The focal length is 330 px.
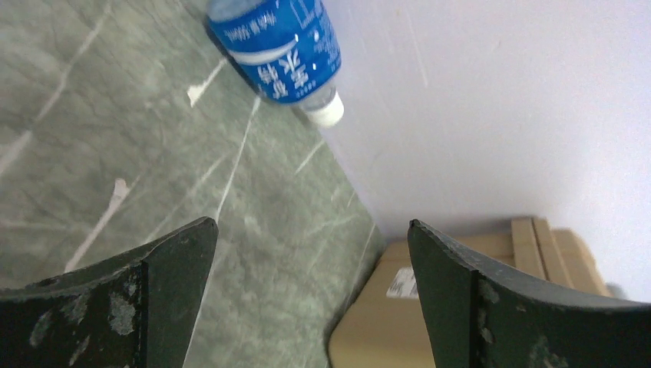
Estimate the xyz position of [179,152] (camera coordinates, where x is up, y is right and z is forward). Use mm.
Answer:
(19, -79, 180)

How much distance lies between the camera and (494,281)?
7.8 centimetres

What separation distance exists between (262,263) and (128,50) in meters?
0.148

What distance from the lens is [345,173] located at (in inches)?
14.39

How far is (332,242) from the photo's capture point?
1.053 ft

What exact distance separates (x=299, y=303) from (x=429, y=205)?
0.197 meters

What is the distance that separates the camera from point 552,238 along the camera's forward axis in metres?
0.314

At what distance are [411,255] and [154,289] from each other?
0.323 ft

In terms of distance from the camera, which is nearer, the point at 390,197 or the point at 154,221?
the point at 154,221

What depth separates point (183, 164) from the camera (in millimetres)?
181

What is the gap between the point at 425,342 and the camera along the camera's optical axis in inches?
9.52

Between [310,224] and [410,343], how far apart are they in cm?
12.2

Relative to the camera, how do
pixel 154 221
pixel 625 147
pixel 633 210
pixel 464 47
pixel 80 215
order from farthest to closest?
pixel 633 210, pixel 625 147, pixel 464 47, pixel 154 221, pixel 80 215

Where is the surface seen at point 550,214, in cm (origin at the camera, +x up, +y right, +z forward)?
(-3.0, 24.1, 35.1)

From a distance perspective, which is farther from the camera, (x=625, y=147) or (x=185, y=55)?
(x=625, y=147)

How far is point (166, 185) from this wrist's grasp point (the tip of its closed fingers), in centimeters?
8.1

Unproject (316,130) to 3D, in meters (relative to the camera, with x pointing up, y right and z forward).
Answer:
(0.053, -0.008, 0.319)

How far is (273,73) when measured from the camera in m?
0.206

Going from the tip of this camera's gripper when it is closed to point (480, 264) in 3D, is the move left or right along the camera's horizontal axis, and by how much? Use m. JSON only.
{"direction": "right", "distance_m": 0.050}

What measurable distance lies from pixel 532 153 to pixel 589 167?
5.2 centimetres

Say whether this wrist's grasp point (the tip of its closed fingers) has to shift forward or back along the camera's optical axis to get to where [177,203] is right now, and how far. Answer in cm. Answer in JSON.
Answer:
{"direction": "forward", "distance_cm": 2.6}

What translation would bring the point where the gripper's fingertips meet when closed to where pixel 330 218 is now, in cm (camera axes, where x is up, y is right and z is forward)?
(-1.4, 1.2, 17.3)

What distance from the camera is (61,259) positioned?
127mm

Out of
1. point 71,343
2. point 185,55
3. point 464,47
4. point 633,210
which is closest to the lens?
point 71,343

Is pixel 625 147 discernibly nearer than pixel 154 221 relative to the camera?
No

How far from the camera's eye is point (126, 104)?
157 millimetres

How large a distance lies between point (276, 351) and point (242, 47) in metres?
0.202
